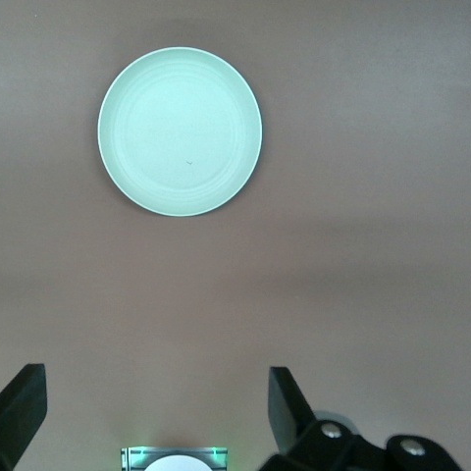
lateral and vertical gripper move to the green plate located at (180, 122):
0.2 in right; 7.0 in up
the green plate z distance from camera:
21.3 in
